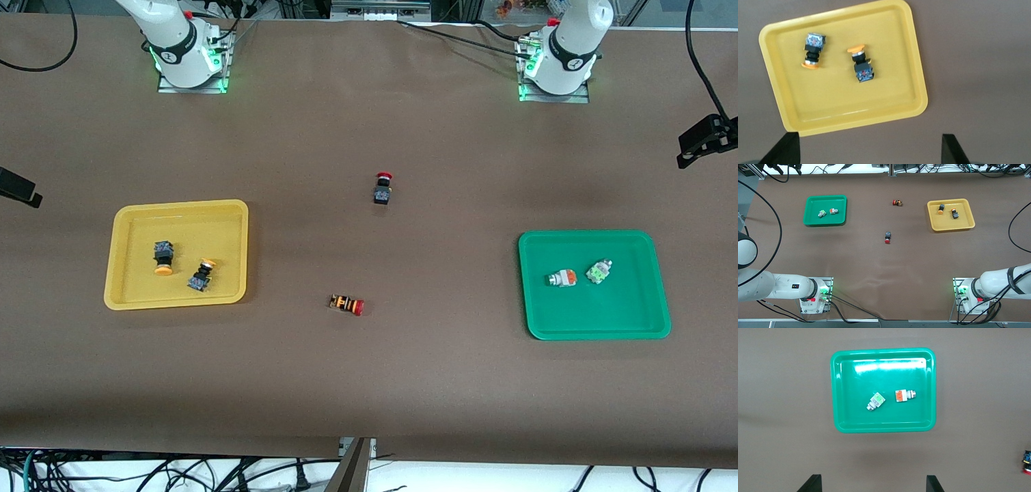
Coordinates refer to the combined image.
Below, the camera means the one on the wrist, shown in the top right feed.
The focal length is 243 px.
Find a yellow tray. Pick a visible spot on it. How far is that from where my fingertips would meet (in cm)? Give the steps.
Where the fingertips would meet: at (873, 139), depth ≈ 16.4 cm
Yellow tray: at (888, 88), depth ≈ 56.0 cm
Forward = object depth - fingertip depth = 56.0 - 16.4 = 39.6 cm
Right of the fingertips ≈ 0.8 cm
Down from the fingertips ≈ 2.5 cm
Straight-line distance = √(forward² + right² + down²) = √(39.6² + 0.8² + 2.5²) = 39.7 cm
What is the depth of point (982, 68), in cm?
54.5
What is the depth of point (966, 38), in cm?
53.5
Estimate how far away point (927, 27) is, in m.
0.533
